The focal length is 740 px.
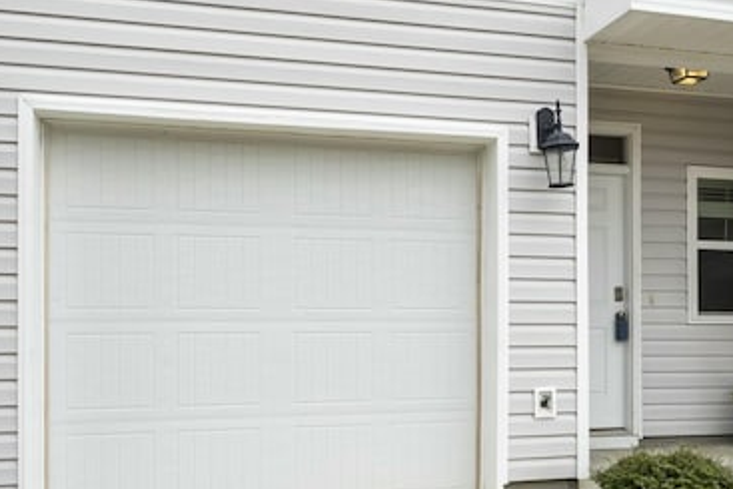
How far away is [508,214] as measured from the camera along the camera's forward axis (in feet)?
14.1

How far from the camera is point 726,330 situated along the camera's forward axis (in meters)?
5.80

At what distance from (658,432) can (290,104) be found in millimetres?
3757

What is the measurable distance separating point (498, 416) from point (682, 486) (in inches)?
39.9

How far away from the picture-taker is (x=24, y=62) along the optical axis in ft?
12.6

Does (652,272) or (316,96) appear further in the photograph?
(652,272)

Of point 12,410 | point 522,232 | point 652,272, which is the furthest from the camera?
point 652,272

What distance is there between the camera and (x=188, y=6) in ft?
13.3

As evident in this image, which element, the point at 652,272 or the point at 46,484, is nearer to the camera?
the point at 46,484

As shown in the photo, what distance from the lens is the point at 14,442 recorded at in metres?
3.64

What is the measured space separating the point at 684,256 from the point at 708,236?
0.98 ft

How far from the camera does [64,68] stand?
12.8 ft

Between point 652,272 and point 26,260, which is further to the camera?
point 652,272

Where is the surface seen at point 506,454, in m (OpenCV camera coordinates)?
(0.80, 1.20, 4.15)

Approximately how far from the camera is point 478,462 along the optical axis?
4318 millimetres

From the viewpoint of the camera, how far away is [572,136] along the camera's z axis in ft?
14.1

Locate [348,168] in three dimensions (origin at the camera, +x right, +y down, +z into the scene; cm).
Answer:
(-10, -43, 435)

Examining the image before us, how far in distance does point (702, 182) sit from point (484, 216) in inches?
97.0

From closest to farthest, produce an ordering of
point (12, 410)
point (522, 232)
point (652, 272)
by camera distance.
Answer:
point (12, 410) → point (522, 232) → point (652, 272)

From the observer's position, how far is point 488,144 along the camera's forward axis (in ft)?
14.5

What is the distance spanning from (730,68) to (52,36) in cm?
404

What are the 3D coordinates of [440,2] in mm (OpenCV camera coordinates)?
(422, -1361, 4356)

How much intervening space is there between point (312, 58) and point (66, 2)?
127 centimetres
